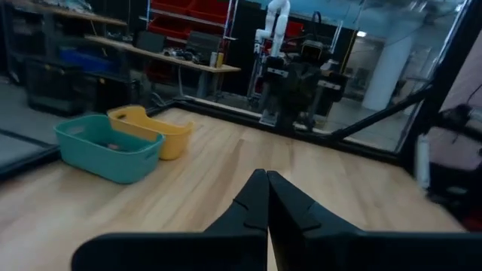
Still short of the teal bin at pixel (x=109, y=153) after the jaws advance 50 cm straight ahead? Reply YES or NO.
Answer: NO
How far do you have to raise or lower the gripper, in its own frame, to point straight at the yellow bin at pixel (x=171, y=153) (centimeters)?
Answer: Down by 13.0 cm
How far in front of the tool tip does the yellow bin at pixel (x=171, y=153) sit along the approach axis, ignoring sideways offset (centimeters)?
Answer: 33.2 cm
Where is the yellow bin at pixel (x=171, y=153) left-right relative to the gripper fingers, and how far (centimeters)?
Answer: Left by 14.8 cm
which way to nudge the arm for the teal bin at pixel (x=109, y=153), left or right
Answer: Left
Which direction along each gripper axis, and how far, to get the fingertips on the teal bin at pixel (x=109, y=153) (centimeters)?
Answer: Left by 20.2 cm / down by 8.3 cm / forward by 22.3 cm
